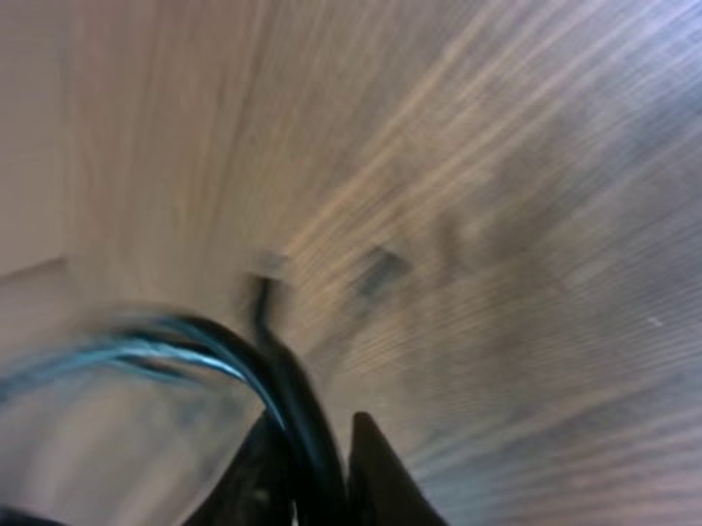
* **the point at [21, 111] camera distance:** 0.57 m
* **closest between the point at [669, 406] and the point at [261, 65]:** The point at [669, 406]
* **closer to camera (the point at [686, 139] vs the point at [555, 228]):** The point at [686, 139]
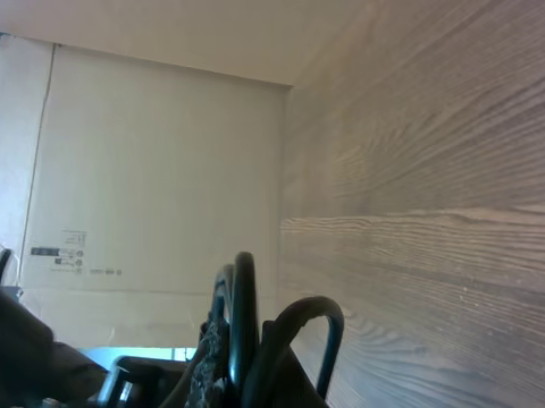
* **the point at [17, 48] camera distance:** 0.96 m
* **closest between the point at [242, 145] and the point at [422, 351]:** The point at [422, 351]
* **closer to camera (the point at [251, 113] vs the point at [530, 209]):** The point at [530, 209]
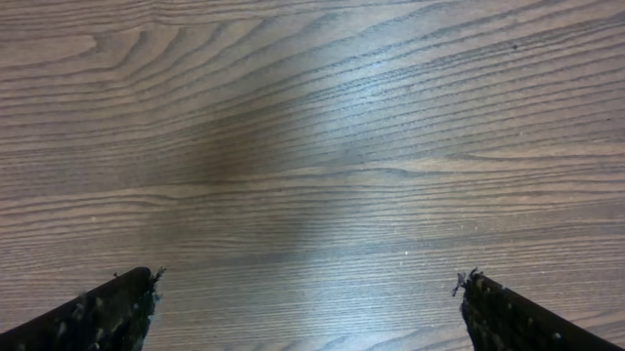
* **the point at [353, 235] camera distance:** 0.28 m
